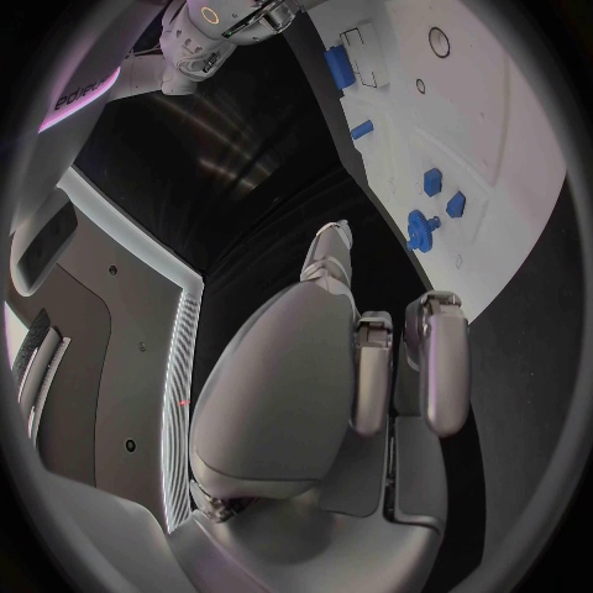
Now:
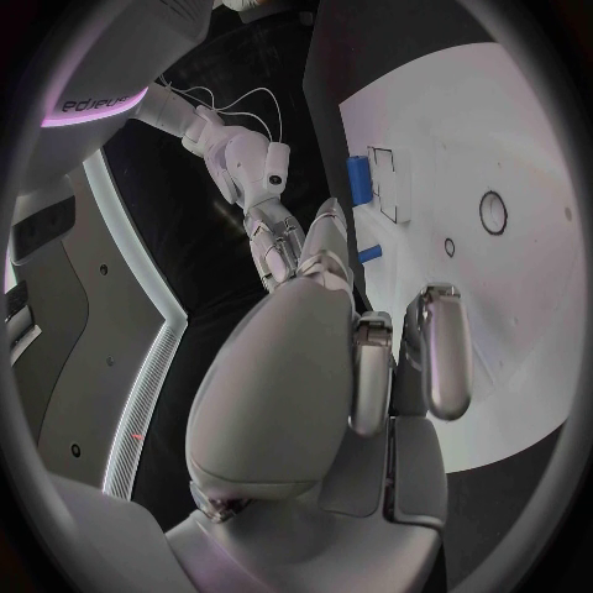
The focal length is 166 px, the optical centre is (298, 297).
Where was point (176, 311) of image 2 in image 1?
[190, 277]
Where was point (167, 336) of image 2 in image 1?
[188, 303]
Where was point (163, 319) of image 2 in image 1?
[180, 288]
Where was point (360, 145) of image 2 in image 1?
[332, 35]
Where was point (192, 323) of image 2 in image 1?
[207, 282]
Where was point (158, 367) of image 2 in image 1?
[187, 334]
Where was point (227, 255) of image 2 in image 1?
[226, 201]
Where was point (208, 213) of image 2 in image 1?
[197, 169]
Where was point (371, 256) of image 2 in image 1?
[363, 131]
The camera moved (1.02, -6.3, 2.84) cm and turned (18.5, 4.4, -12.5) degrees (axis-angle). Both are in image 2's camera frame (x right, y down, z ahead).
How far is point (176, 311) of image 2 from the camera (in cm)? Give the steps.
Same point in image 1: (190, 277)
Lens distortion: too large to triangulate
Estimated depth ≈ 153.3 cm
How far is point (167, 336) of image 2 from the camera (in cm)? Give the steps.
Same point in image 1: (188, 303)
Lens distortion: too large to triangulate
Estimated depth ≈ 136.1 cm
